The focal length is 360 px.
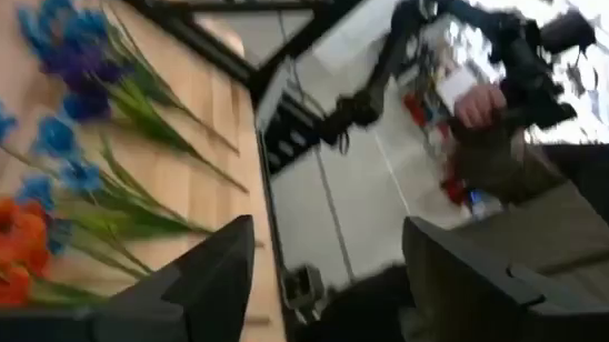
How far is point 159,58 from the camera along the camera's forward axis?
1.767ft

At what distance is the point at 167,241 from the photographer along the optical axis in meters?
0.375

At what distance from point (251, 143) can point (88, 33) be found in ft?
0.951

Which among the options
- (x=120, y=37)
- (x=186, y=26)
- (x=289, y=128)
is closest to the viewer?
(x=120, y=37)

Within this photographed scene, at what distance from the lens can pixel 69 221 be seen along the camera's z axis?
0.297m

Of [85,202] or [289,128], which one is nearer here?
[85,202]

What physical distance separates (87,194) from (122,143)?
0.093 m

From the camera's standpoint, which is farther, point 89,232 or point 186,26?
point 186,26

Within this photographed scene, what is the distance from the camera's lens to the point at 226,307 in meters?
0.077

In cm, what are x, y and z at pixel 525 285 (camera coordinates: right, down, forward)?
(4.0, 2.1, 6.5)

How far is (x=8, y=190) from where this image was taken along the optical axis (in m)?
0.279

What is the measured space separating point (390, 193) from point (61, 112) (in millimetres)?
2444

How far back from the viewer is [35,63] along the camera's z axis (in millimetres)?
361

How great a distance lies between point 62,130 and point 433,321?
0.377m

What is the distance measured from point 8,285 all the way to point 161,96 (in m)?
0.326

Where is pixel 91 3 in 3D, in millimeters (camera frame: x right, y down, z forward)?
(-293, -230, 484)

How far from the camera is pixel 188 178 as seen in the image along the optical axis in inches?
17.80

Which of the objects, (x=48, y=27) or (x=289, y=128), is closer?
(x=48, y=27)

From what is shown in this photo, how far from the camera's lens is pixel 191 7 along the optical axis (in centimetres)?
58.9

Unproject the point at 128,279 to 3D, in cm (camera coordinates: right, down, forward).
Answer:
(-15.9, 9.8, 32.1)

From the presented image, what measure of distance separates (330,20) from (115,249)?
1.713 feet

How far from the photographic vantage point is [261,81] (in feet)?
2.358

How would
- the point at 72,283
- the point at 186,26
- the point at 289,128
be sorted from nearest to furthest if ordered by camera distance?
the point at 72,283 < the point at 186,26 < the point at 289,128
